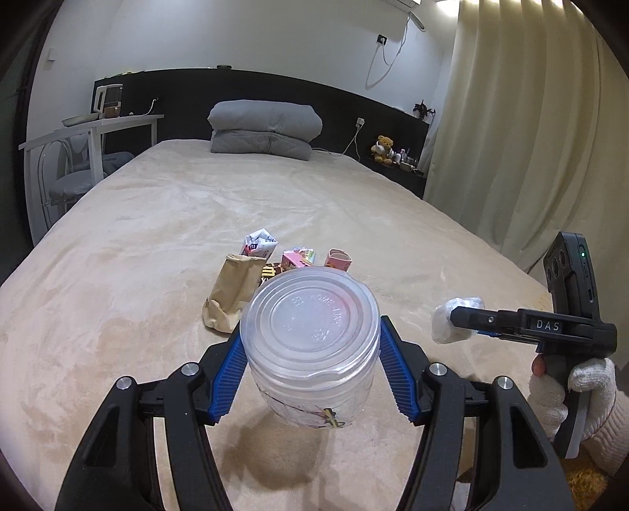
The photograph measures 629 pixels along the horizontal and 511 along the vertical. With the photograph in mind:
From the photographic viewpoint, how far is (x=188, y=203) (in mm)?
515

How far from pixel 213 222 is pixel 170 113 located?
5.180 feet

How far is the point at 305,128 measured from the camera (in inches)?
51.84

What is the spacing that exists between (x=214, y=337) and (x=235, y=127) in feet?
4.367

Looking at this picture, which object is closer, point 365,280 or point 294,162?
point 365,280

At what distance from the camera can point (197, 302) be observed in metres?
0.273

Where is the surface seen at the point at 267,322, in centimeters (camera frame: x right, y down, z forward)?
(-1.9, 2.4, 9.3)

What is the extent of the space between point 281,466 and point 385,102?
244.3cm

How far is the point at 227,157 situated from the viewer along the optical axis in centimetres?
108.2

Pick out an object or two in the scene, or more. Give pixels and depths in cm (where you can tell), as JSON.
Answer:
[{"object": "white wad", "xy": [442, 327], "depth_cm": 20.6}, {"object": "clear plastic lidded tub", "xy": [310, 337]}, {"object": "folded grey quilt", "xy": [263, 126], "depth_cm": 122.7}]

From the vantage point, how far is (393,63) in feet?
5.212

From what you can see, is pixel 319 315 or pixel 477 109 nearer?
pixel 319 315

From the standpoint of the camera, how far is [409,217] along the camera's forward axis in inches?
30.79

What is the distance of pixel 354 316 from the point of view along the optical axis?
0.093 meters

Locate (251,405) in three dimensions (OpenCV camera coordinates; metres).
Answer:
(-0.058, 0.129, 0.186)

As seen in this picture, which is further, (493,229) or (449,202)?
(449,202)

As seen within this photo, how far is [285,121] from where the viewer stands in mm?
1254

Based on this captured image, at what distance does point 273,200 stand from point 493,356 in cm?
61.7
